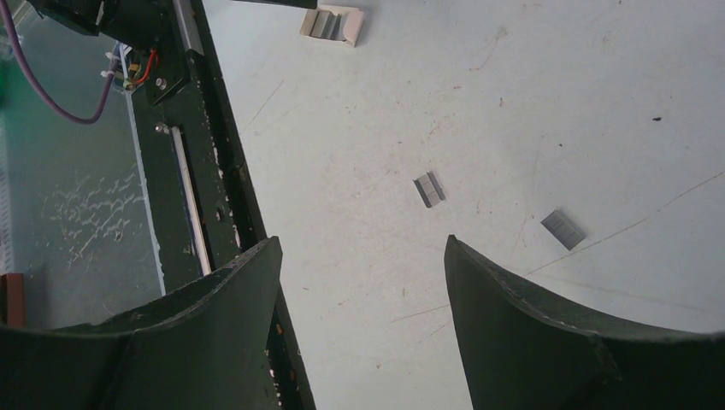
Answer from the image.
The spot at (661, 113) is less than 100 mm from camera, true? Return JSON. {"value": false}
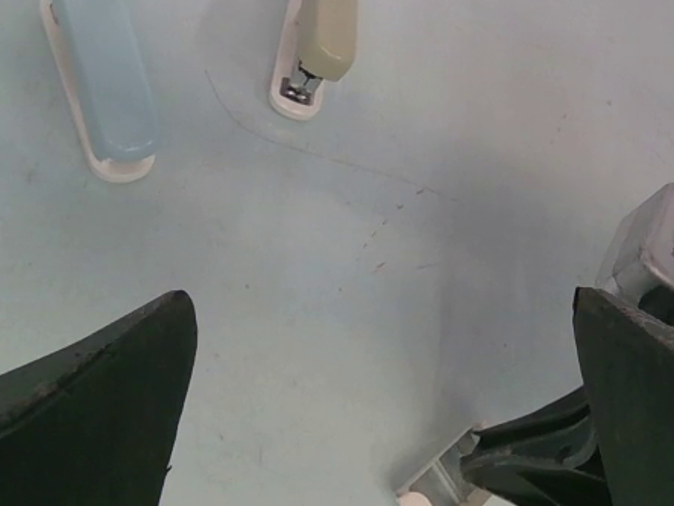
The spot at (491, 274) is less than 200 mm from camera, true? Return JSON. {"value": false}
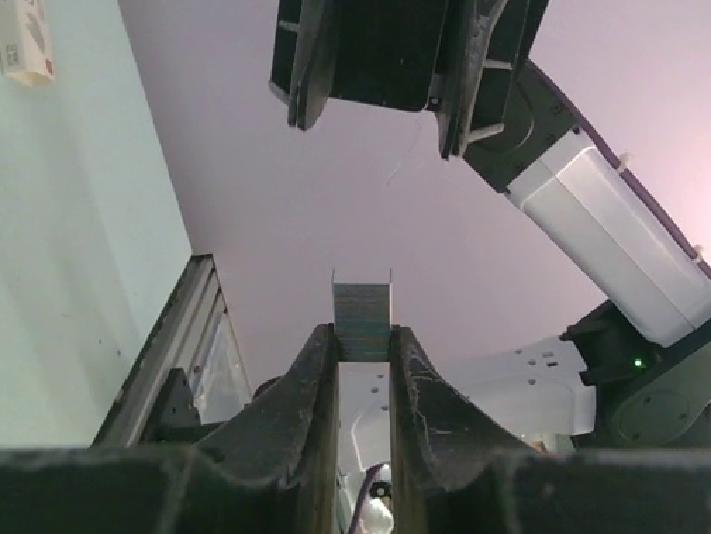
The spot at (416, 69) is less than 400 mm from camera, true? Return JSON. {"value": true}
